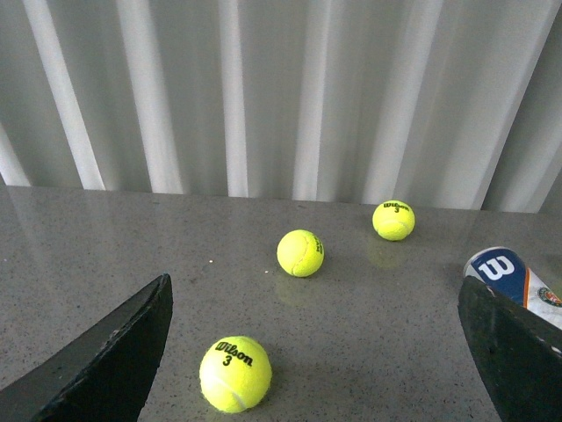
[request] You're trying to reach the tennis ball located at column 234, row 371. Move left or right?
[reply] left
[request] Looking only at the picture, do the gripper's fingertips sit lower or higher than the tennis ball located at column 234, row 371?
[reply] Higher.
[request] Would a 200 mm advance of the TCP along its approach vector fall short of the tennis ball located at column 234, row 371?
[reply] No.
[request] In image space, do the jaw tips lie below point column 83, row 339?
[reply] No.
